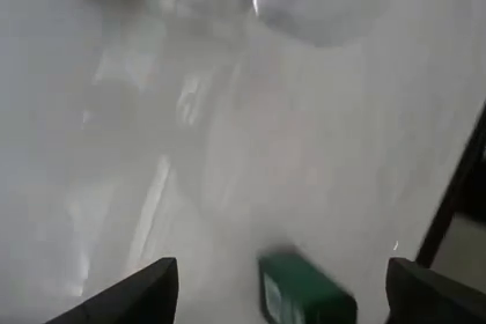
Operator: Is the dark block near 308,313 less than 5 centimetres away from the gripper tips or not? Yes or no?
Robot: No
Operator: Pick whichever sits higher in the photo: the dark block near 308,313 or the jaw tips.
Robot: The jaw tips
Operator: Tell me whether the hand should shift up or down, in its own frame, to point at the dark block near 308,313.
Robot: Down
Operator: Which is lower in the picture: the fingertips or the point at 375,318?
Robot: The point at 375,318
